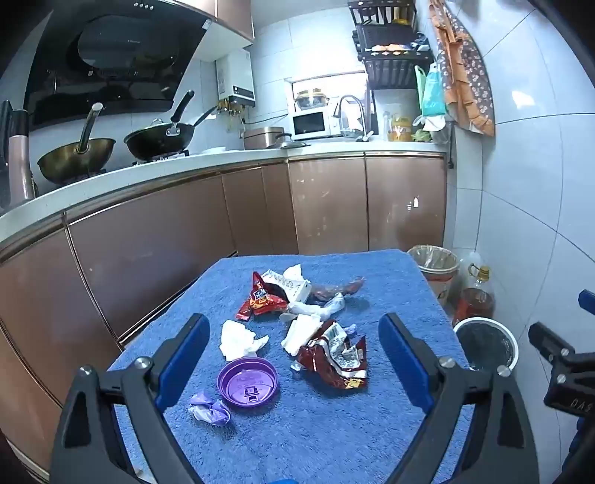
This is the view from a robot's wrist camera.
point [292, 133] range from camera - 171.0 cm
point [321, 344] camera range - 28.7 cm
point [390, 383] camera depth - 25.0 cm
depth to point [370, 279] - 50.5 cm
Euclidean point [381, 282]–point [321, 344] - 25.9 cm
